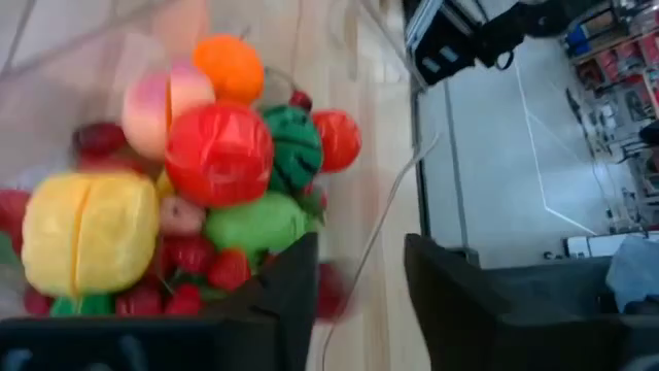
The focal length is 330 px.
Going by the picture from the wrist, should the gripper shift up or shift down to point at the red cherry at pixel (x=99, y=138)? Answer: Move up in the image.
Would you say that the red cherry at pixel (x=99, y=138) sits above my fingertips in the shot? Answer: Yes.
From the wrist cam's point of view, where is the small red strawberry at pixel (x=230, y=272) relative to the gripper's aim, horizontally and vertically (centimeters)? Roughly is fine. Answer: Jog 6 centimeters to the left and 5 centimeters down.
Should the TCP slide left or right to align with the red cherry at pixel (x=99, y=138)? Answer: My answer: left.
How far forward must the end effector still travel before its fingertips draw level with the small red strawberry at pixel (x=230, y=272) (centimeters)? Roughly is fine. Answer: 6 centimeters.
